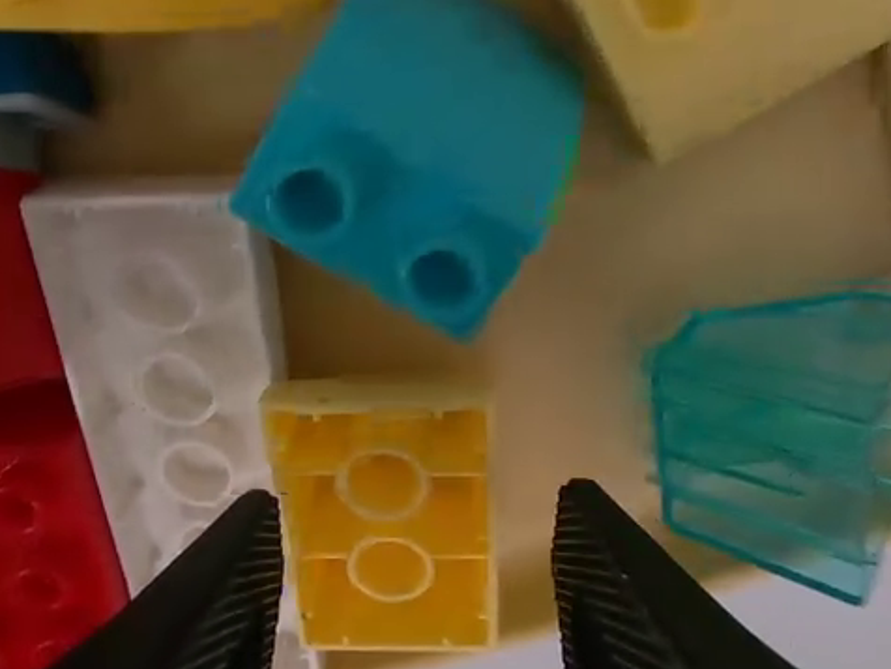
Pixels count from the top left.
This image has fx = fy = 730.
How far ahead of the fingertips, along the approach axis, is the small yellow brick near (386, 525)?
12 mm.

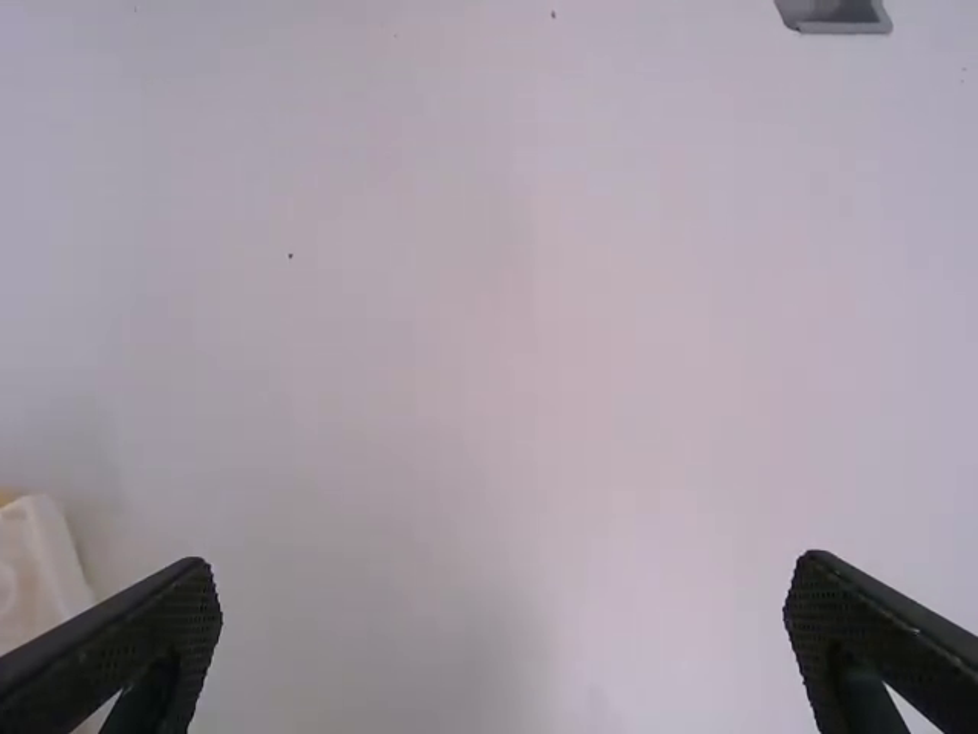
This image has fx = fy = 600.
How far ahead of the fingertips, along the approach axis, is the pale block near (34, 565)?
37 mm.

